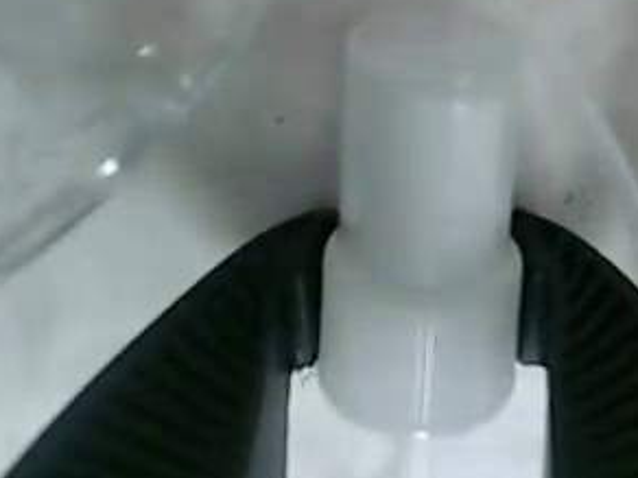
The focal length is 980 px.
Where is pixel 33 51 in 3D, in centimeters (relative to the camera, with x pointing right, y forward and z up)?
(-3.3, 12.0, 2.2)

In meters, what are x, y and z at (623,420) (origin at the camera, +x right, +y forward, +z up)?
(0.029, 0.093, -0.017)

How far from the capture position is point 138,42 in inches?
4.69

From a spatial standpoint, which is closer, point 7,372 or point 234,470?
point 234,470

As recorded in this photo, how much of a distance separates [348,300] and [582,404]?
3.2cm

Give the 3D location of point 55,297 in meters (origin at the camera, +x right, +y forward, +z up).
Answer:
(-0.034, 0.136, -0.007)

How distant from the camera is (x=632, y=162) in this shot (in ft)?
0.41

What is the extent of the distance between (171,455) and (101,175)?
46 millimetres

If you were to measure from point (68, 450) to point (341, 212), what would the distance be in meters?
0.04

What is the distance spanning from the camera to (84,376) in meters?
0.14

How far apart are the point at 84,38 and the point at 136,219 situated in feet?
0.08

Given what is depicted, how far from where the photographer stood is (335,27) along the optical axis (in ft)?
0.39

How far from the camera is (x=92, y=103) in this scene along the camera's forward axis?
12.3 centimetres

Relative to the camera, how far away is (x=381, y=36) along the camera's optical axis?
0.11 metres

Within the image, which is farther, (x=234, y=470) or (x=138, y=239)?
(x=138, y=239)

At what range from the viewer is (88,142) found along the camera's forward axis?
4.96 inches

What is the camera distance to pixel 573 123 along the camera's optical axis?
0.12 metres

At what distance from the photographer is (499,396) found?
12.2cm

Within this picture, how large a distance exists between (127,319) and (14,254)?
0.02 metres
